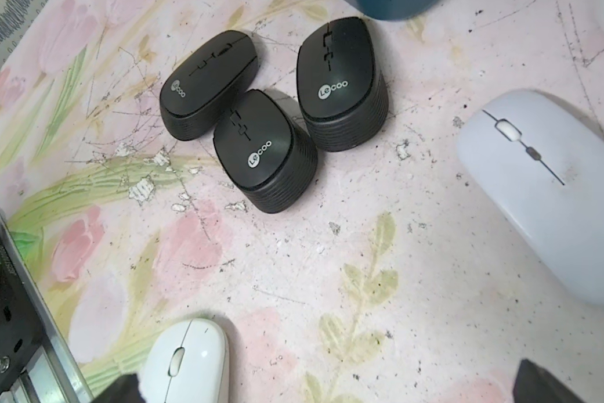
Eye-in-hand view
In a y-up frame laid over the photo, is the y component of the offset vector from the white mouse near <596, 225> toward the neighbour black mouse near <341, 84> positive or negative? Positive
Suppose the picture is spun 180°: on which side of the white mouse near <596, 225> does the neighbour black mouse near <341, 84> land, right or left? Right
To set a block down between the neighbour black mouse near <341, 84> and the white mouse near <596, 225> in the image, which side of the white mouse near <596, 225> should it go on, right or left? Left
